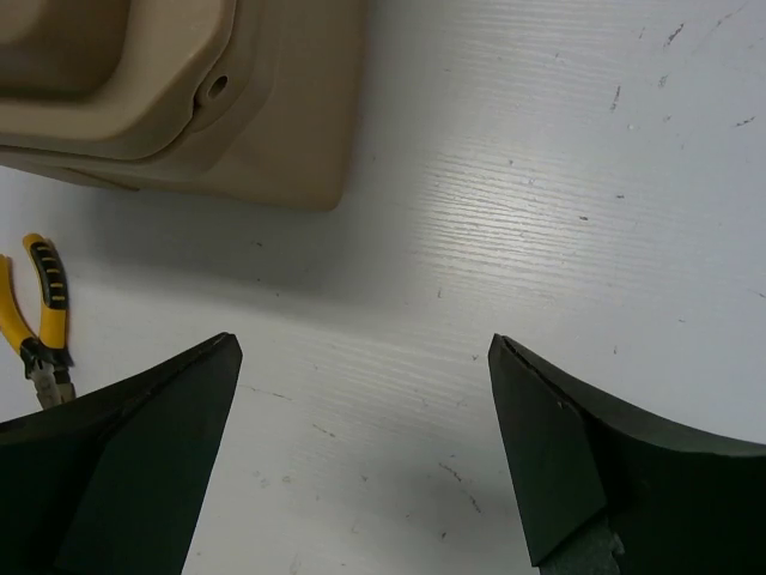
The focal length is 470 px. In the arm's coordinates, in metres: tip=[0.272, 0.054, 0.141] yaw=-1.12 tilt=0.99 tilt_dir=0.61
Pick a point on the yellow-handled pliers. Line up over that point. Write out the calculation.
Yellow-handled pliers: pixel (43, 353)
Where the gripper would land: (424, 340)
Error right in the picture ≈ -0.265 m
Error up in the picture ≈ -0.014 m
Picture right, in the arm's axes = (cos(yaw), sin(yaw)) = (cos(-1.12), sin(-1.12)) = (0.436, -0.900)
Picture up, in the arm's axes = (-sin(yaw), cos(yaw)) = (0.900, 0.436)
Move = error right × picture right + error up × picture up = -0.265 × (0.436, -0.900) + (-0.014) × (0.900, 0.436) = (-0.128, 0.232) m
Target = tip + move = (0.272, 0.054) + (-0.128, 0.232) = (0.144, 0.286) m
Distance to move = √((-0.128)² + 0.232²) = 0.265 m
Lined up to begin with (within 0.02 m)? 0.265 ≥ 0.02, so no
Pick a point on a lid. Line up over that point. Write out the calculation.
Lid: pixel (121, 110)
Where the gripper would land: (424, 340)
Error right in the picture ≈ -0.041 m
Error up in the picture ≈ 0.054 m
Picture right, in the arm's axes = (cos(yaw), sin(yaw)) = (cos(-1.12), sin(-1.12)) = (0.436, -0.900)
Picture up, in the arm's axes = (-sin(yaw), cos(yaw)) = (0.900, 0.436)
Move = error right × picture right + error up × picture up = -0.041 × (0.436, -0.900) + 0.054 × (0.900, 0.436) = (0.031, 0.060) m
Target = tip + move = (0.272, 0.054) + (0.031, 0.060) = (0.303, 0.114) m
Distance to move = √(0.031² + 0.060²) = 0.068 m
Lined up to begin with (within 0.02 m)? 0.068 ≥ 0.02, so no
